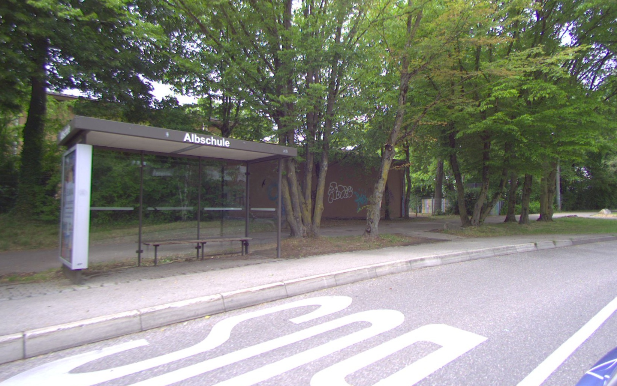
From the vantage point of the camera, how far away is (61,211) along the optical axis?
12.1 m

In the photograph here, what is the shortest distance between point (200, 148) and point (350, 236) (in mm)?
5972

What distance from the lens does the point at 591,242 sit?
445 inches

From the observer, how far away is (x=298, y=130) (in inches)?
409

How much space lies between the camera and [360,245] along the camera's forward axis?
9844 mm

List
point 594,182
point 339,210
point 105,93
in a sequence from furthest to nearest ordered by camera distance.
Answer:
point 594,182 > point 339,210 > point 105,93

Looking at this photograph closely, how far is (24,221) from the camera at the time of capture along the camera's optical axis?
1151 centimetres

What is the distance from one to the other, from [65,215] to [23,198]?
134cm

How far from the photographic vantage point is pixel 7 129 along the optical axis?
15147 mm

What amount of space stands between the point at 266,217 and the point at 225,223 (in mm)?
3728

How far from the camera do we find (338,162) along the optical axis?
1819 centimetres

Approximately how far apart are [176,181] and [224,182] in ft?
7.13

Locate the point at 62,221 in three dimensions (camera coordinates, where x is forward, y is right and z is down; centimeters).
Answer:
(1207, -811, 91)

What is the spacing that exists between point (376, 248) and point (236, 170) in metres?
7.95

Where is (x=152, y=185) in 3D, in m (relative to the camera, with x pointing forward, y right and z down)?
(12.96, -5.50, -0.24)

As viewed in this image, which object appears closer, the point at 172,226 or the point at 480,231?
the point at 172,226

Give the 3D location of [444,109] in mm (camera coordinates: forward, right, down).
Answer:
(14353, 5204, -3085)

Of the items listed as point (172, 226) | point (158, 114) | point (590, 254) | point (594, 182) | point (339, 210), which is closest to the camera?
point (590, 254)

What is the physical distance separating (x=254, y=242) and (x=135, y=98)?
21.0ft

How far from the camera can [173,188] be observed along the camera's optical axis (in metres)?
13.8

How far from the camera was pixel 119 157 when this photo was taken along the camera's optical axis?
14121 millimetres

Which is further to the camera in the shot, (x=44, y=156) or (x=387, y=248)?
(x=44, y=156)

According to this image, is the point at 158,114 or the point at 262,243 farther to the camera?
the point at 158,114
